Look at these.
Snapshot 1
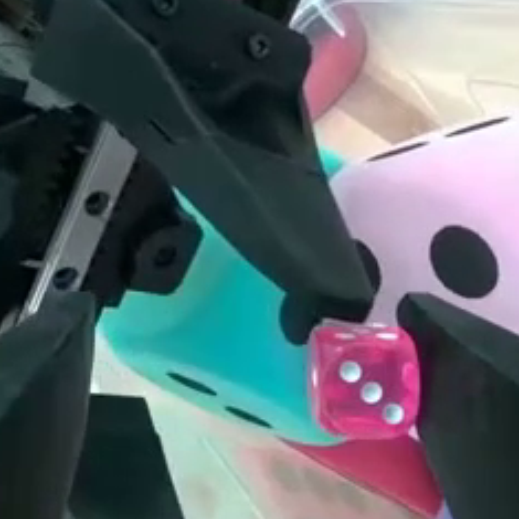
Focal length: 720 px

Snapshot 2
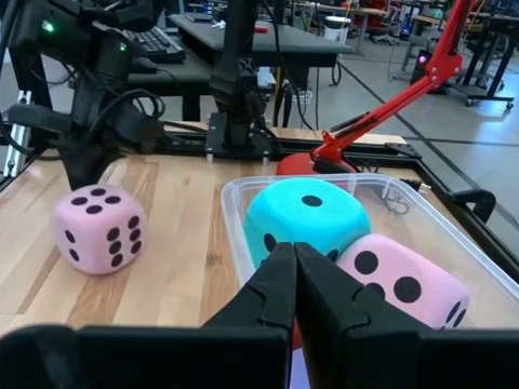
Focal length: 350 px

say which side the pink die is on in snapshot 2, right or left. left
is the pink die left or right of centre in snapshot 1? right
